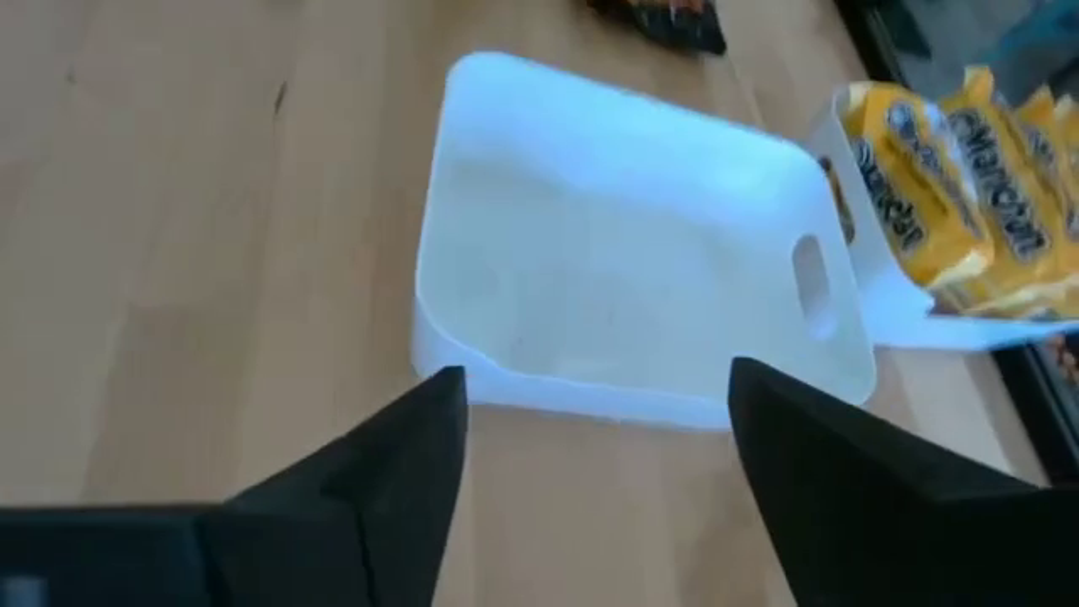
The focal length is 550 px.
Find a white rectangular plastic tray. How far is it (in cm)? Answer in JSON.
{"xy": [628, 218], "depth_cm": 32.3}
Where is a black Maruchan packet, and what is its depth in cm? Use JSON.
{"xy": [695, 27], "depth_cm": 40.6}
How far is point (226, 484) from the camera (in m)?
0.20
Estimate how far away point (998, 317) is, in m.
0.31
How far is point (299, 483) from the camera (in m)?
0.06
